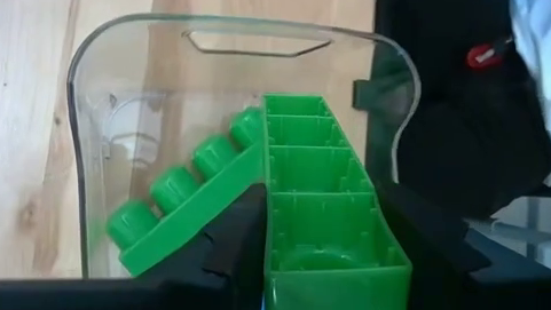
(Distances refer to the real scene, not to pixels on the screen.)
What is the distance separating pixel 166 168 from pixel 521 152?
630 millimetres

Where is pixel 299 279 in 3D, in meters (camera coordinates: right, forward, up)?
(0.005, 0.073, -0.024)

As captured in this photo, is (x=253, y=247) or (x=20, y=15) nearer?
(x=253, y=247)

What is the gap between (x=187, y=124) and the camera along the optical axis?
0.251m

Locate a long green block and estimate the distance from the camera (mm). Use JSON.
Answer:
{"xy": [322, 216], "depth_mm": 92}

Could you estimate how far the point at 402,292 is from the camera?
7.7 cm

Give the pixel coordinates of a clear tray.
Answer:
[84, 159]

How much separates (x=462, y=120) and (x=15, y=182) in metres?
0.616

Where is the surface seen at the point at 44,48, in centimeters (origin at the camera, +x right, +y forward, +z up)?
(-13.6, 21.6, 6.3)

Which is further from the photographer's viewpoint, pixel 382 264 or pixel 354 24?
pixel 354 24

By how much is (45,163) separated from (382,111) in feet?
0.827

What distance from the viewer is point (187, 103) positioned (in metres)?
0.251

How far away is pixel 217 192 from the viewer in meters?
0.222

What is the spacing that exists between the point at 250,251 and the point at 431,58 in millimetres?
626

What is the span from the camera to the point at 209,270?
0.061 meters

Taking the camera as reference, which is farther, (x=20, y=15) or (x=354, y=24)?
(x=354, y=24)

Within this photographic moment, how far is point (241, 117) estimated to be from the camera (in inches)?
9.97

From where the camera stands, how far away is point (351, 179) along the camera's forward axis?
109mm

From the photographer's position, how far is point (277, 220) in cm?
9.1
